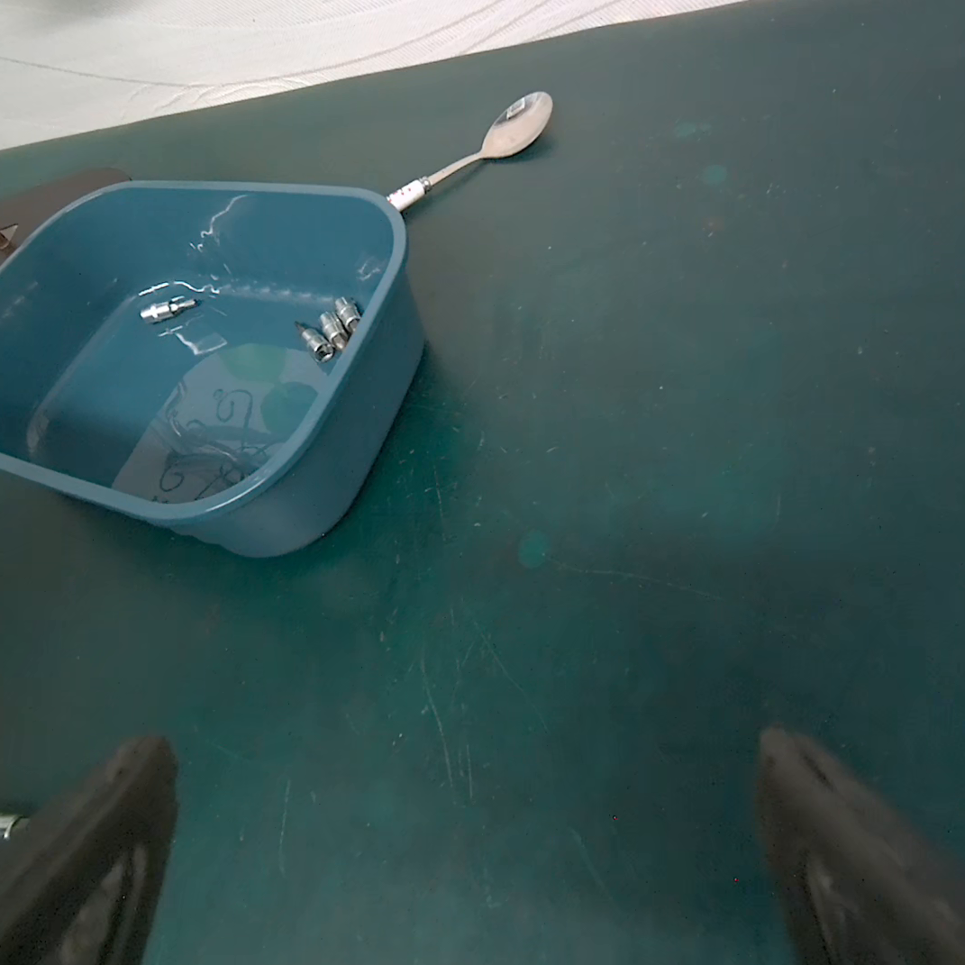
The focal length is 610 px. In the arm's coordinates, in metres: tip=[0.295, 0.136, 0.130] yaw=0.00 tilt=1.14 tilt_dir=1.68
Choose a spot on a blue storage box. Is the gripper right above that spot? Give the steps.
Blue storage box: at (376, 423)
Spot straight below the gripper: (543, 858)
Gap right in the picture ≈ -0.057 m
Gap up in the picture ≈ 0.152 m
Picture right, in the arm's axes = (cos(yaw), sin(yaw)) = (cos(0.00), sin(0.00)) = (1.000, 0.000)
Picture up, in the arm's axes = (-sin(yaw), cos(yaw)) = (0.000, 1.000)
Move = gap right × picture right + gap up × picture up = -0.057 × (1.000, 0.000) + 0.152 × (0.000, 1.000) = (-0.057, 0.152) m
Target = tip + move = (0.295, 0.136) + (-0.057, 0.152) = (0.238, 0.288) m
Length of the move = √((-0.057)² + 0.152²) = 0.162 m
Lined up (within 0.02 m)? 0.162 ≥ 0.02, so no
